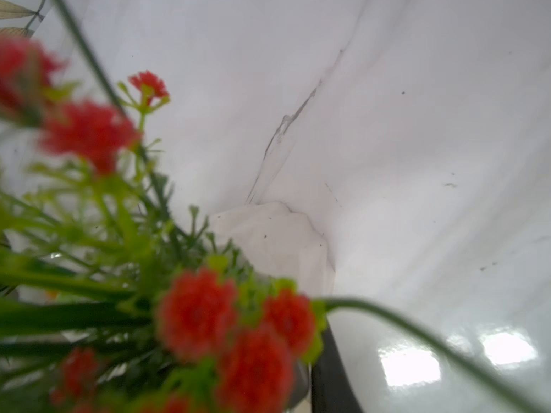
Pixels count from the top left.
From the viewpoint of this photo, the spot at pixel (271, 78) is 15 cm away.
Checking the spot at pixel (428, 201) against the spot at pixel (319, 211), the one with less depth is the spot at pixel (428, 201).
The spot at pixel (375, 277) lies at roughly 14 cm from the camera.
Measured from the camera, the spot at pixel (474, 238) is 12 cm away.
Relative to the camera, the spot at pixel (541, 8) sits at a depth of 10 cm.
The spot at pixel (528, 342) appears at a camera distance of 12 cm.
